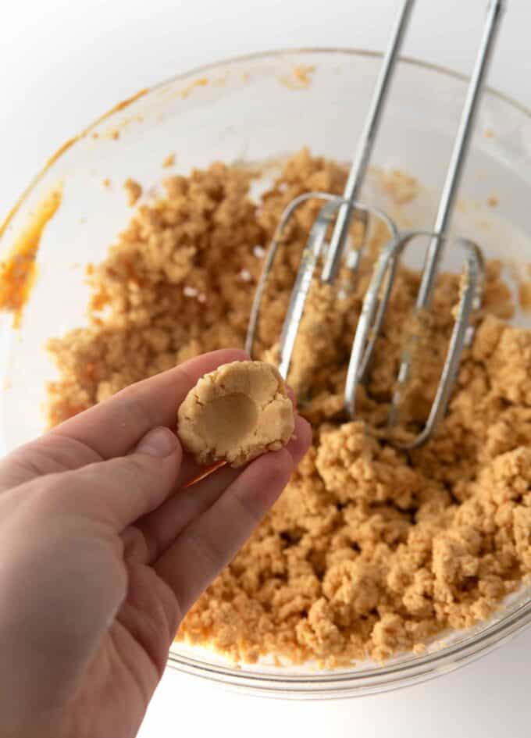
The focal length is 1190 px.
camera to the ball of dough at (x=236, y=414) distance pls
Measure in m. About 0.382 m
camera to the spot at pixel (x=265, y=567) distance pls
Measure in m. About 0.413 m
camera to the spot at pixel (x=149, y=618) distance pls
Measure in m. About 0.335 m
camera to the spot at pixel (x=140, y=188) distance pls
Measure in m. About 0.462 m
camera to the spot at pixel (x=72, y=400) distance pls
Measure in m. About 0.435 m
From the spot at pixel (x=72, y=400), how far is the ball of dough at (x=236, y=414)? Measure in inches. About 3.2 in
